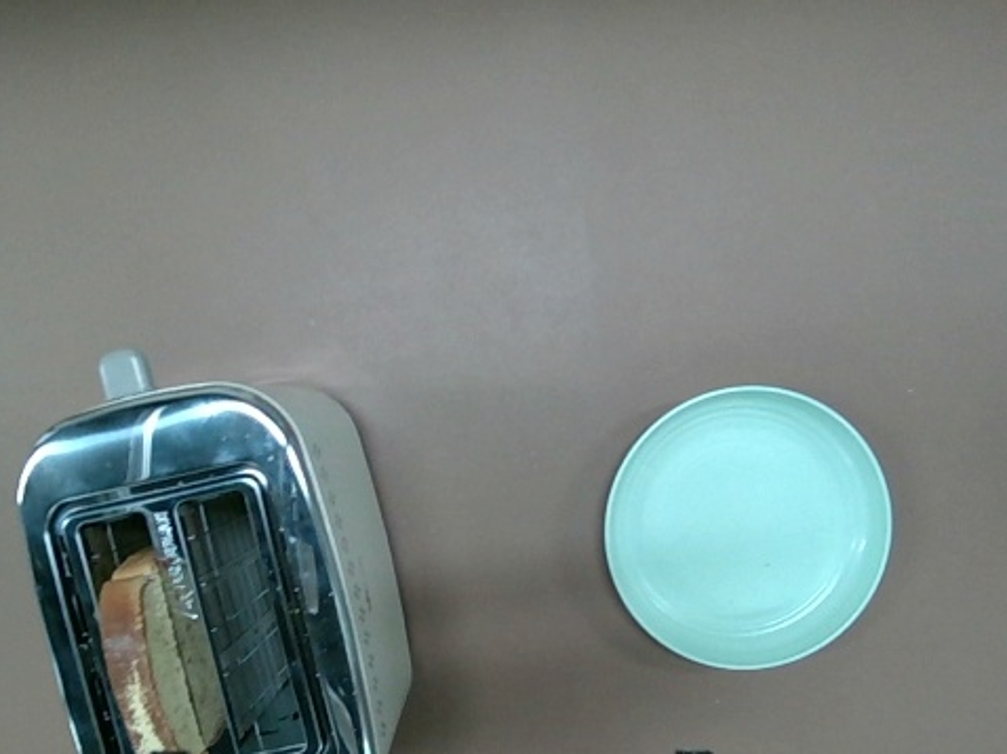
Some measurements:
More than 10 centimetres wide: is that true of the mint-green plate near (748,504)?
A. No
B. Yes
B.
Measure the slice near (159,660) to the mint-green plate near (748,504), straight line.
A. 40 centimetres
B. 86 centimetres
A.
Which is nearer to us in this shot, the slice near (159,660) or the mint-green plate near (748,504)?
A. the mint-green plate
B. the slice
B.
